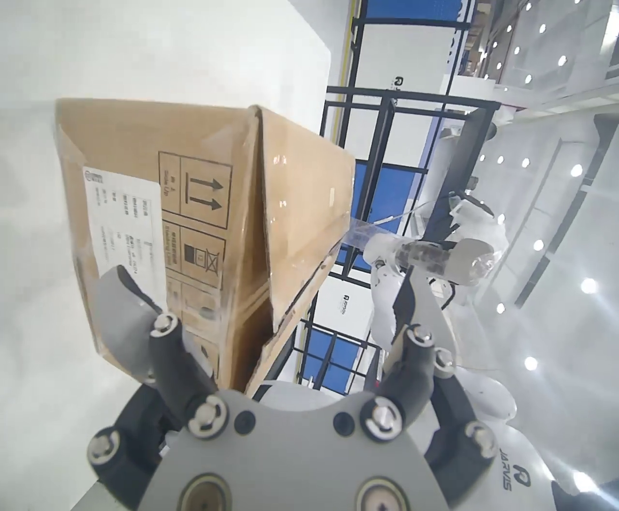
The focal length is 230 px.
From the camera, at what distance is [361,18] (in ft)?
7.09

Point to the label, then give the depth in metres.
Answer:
[123,218], 0.144 metres

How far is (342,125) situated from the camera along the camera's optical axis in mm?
2643

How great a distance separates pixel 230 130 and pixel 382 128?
928mm

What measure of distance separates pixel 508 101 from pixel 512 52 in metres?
0.95

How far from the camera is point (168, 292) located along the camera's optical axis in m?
0.15

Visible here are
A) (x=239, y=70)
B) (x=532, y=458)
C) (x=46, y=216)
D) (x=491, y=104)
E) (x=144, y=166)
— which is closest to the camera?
(x=144, y=166)

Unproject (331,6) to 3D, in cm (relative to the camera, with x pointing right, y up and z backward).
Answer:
(28.8, 205.5, -173.5)

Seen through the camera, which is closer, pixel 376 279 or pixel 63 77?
pixel 63 77

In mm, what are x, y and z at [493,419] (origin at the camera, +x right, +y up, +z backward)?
(438, -354, -473)

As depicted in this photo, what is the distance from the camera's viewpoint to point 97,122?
0.13 m

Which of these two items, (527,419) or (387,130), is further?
(527,419)

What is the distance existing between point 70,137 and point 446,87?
3.07 metres

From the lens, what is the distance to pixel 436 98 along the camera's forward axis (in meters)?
0.75

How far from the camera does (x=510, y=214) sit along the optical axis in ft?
13.35

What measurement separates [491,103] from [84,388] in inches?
44.53

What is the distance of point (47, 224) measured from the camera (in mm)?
154

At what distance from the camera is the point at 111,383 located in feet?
0.80
